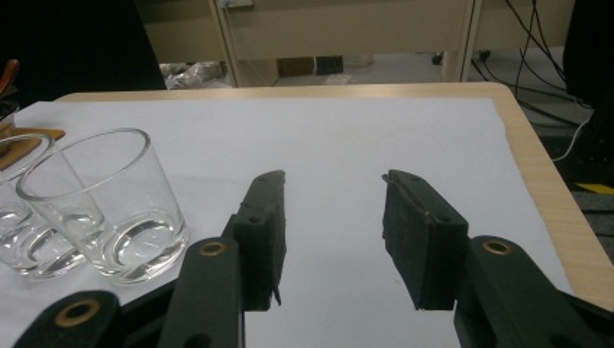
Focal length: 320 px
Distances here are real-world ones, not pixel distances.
Input: From the spot at pixel 346,64, how far is the spot at pixel 181,131?
Output: About 221 centimeters.
Input: How far into the scene is the spot at pixel 346,64, counting from the camera?
Output: About 240 centimeters.
Input: Is distance camera to the spot at pixel 34,50 smaller than 280 centimeters?
Output: Yes.
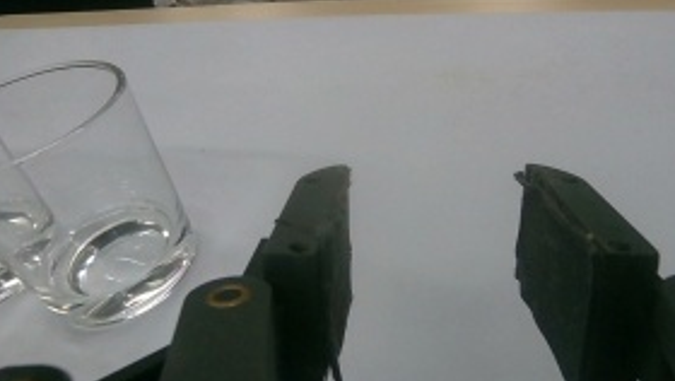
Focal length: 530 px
Input: From the spot at pixel 174,73, how far is the spot at pixel 394,95?
Output: About 17 centimeters.
Input: How far into the scene is the spot at pixel 367,78, counting from the camera?
Output: About 33 centimeters.
Input: Is distance camera to the spot at pixel 343,367 smaller than 40 centimeters?
Output: Yes.
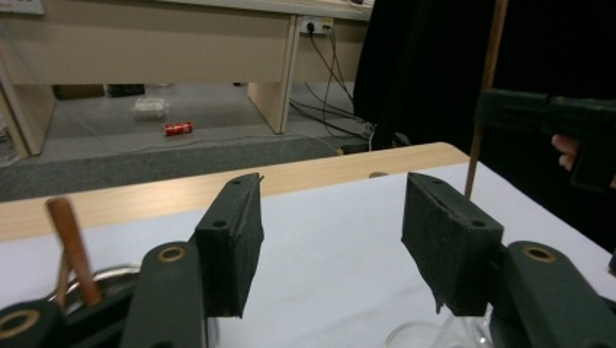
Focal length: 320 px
Input: From the spot at pixel 243,21, how far is the spot at pixel 150,241?
Output: About 135 centimeters.
Input: How far into the scene is the spot at pixel 426,313, counting from the camera?
Output: About 32 centimeters.
Input: Is distance camera to the spot at pixel 392,118 smaller than 100 centimeters?
Output: No.
